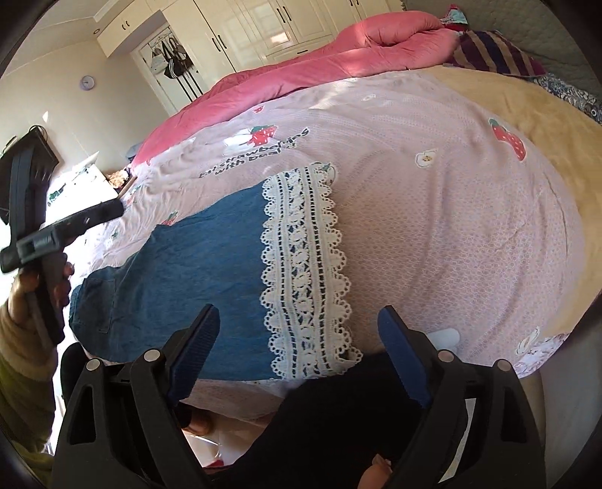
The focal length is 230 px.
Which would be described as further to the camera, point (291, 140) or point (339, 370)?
point (291, 140)

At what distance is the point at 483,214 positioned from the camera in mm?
146

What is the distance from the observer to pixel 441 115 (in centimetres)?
25.2

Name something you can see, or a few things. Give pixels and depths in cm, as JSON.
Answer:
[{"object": "pink bedsheet", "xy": [432, 210], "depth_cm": 17.1}, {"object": "strawberry", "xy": [263, 135], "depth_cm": 45.6}]

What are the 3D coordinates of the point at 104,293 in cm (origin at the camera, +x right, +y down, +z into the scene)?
(-34.7, 8.1, 29.8)

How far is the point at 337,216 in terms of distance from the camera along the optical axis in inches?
8.28

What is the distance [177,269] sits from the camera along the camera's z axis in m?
0.26

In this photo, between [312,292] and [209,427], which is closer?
[312,292]

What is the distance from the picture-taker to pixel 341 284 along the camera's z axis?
6.25 inches

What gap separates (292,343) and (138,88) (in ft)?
12.36

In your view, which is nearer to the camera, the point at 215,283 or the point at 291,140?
the point at 215,283

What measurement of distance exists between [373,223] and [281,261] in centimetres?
8.5

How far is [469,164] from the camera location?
178mm

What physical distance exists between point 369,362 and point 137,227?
561 millimetres

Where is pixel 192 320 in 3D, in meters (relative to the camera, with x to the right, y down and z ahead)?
(-0.105, 0.071, 0.202)

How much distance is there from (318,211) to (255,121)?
0.48m

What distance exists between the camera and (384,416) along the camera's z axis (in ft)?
0.35

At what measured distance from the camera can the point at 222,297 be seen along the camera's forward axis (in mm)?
203
